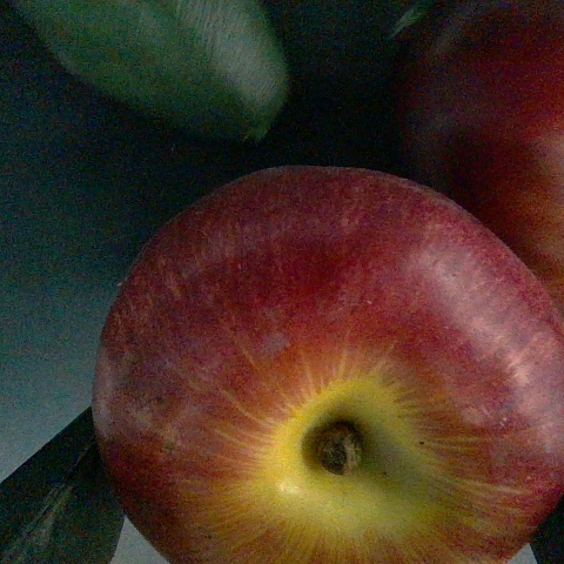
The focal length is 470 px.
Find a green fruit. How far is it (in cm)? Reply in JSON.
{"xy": [200, 64], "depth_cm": 11.4}
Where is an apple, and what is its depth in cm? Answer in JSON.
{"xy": [338, 378], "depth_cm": 6.1}
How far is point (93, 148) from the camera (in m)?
0.14
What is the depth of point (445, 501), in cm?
6.5
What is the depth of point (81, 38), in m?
0.11
